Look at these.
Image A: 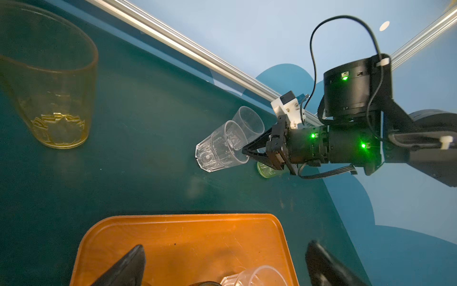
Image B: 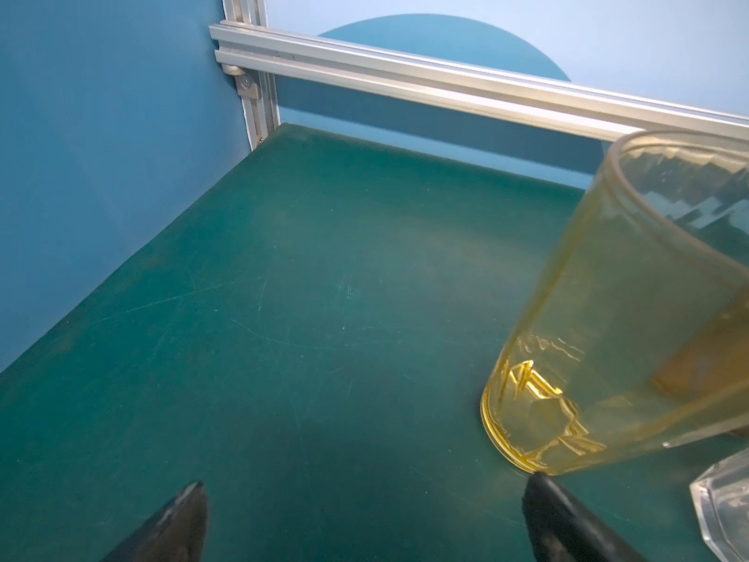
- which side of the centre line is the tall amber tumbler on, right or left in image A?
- left
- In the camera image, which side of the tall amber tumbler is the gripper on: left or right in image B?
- left
